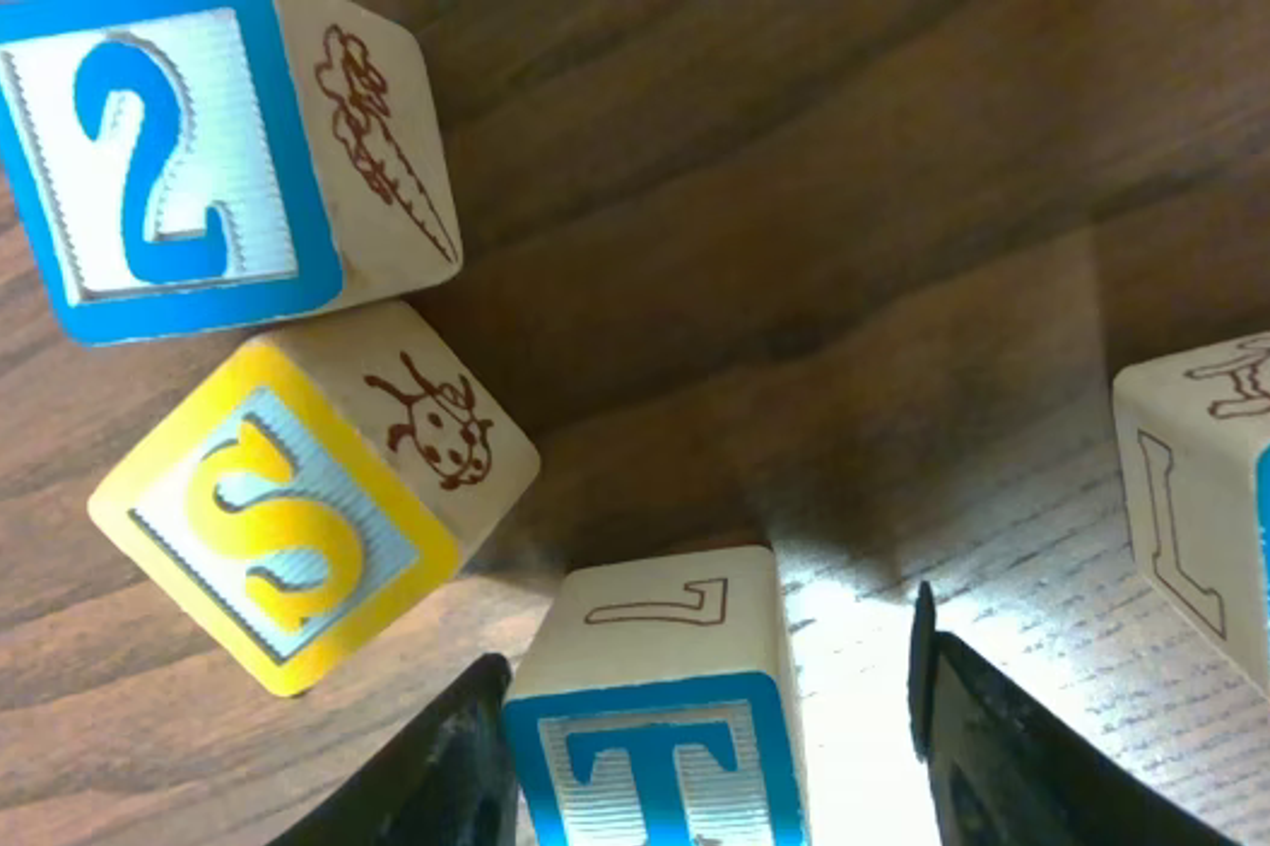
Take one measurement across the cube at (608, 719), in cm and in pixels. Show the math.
Physical size ~ 3.1 cm
Endpoints: (507, 727), (793, 705)
Apparent size = sqrt((793 - 507)**2 + (727 - 705)**2) = 287 px
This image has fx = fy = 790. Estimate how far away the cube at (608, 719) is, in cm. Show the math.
Depth = focal length * physical size / apparent size = 790 * 3.1 / 287 = 8.5 cm
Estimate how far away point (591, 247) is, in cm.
10.0
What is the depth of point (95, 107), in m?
0.07
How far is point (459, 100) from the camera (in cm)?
9.6
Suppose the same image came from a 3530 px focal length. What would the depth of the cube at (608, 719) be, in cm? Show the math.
Depth = focal length * physical size / apparent size = 3530 * 3.1 / 287 = 38.1 cm
